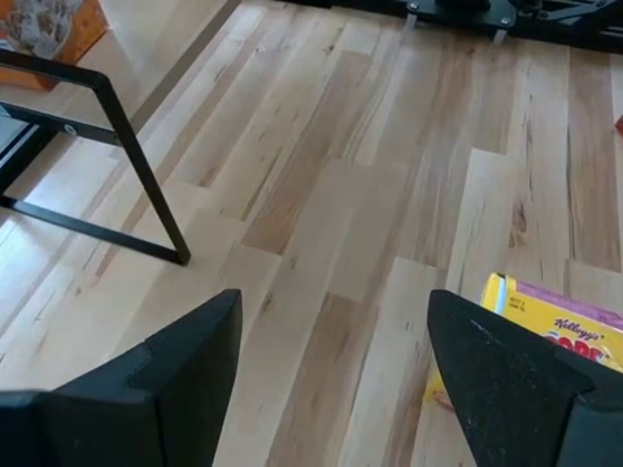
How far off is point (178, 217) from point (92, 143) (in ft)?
0.457

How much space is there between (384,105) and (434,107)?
52 millimetres

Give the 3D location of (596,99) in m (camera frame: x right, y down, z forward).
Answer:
(0.307, -0.145, 0.457)

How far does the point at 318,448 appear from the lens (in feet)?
0.897

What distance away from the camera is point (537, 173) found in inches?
15.75

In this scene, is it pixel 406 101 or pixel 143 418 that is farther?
pixel 406 101

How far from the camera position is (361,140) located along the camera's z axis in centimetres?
42.5

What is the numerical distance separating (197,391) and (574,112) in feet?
1.644

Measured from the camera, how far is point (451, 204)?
1.248ft

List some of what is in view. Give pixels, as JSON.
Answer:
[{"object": "yellow box", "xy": [573, 339]}]

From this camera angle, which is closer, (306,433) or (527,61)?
(306,433)

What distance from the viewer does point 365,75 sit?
47.9cm

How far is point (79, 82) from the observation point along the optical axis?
0.649ft

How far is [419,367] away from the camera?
30.2cm

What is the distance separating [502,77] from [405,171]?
7.47 inches

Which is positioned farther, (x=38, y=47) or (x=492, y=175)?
(x=492, y=175)

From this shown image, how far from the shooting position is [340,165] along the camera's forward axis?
0.406m

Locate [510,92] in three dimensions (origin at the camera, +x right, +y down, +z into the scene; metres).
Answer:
(0.218, -0.154, 0.463)
